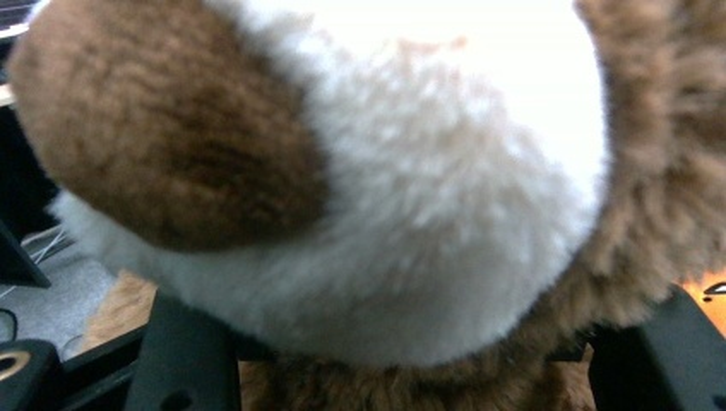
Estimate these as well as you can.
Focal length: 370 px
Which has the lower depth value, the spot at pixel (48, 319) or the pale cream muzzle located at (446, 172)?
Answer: the pale cream muzzle located at (446, 172)
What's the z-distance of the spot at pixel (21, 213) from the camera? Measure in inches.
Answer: 66.4 inches
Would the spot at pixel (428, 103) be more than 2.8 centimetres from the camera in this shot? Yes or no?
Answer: yes
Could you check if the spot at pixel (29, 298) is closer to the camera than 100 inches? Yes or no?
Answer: yes
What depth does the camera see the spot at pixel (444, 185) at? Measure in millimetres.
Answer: 43 millimetres
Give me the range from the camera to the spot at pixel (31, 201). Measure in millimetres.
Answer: 1687 millimetres
